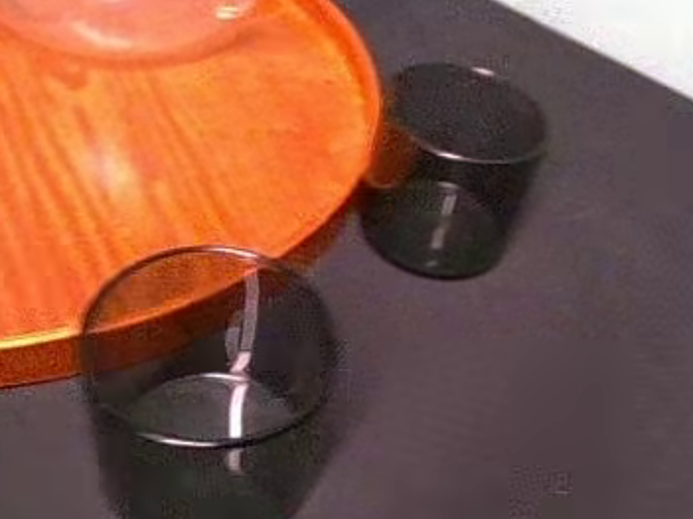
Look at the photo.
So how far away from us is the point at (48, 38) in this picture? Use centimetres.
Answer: Approx. 36.1 centimetres.
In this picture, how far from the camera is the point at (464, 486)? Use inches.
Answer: Approx. 9.4 inches.
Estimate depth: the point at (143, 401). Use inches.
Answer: Approx. 9.6 inches.
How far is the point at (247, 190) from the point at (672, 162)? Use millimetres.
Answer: Approx. 218 millimetres.
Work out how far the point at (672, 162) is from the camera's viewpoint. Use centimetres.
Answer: Approx. 39.1 centimetres.
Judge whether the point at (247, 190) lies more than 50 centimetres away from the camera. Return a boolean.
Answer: False
